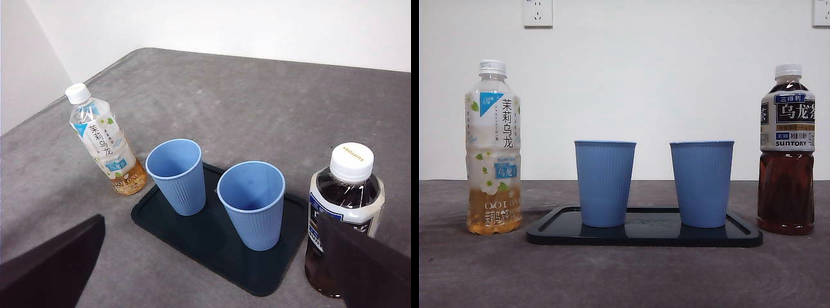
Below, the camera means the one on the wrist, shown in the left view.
In which lateral direction, left or right, does the dark bottle at pixel x=344, y=211 sit relative to the gripper?

right

I need the approach-axis distance from the fingertips to the dark bottle at pixel x=344, y=211. (in centimeters)

10.0

